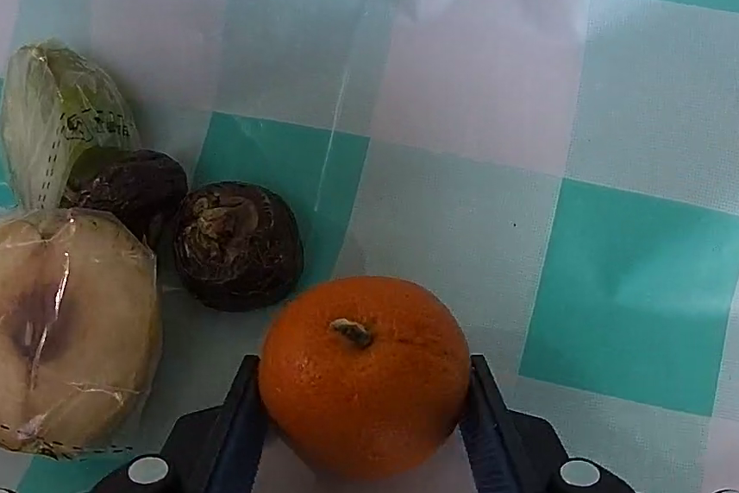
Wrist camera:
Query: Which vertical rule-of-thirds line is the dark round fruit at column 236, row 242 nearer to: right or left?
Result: left
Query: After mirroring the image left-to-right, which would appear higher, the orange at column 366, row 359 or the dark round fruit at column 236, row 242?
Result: the dark round fruit
